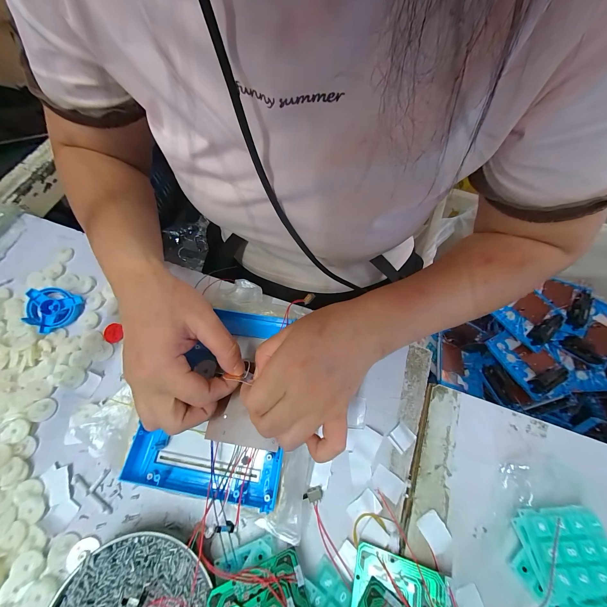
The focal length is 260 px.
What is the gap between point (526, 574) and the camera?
20.5 cm

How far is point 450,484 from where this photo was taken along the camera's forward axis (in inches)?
9.27

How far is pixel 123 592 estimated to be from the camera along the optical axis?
0.203m

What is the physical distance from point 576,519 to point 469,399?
0.106m

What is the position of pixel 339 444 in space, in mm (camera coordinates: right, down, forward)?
(27, 106, 193)

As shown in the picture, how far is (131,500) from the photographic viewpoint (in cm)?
24.5

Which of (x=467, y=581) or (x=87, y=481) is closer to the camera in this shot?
(x=467, y=581)

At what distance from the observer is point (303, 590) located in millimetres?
203

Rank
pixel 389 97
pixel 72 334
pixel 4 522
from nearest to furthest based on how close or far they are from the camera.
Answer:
1. pixel 389 97
2. pixel 4 522
3. pixel 72 334

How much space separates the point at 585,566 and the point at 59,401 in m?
0.493

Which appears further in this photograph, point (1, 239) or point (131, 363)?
point (1, 239)

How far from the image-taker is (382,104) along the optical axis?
15.6cm

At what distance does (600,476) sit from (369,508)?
21.4 centimetres

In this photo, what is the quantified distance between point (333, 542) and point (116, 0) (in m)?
0.425

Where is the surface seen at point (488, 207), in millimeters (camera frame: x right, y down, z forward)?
(194, -100, 268)

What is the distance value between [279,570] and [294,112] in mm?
350

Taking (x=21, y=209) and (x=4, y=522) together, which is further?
(x=21, y=209)

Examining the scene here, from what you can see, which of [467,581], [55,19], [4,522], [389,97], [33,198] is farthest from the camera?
[33,198]

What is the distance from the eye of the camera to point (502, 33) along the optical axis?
0.119m

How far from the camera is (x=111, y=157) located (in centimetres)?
28.5

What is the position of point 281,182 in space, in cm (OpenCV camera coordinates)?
(-1.9, -10.1, 21.4)

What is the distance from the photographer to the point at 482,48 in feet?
0.409

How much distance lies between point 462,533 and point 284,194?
32.8cm
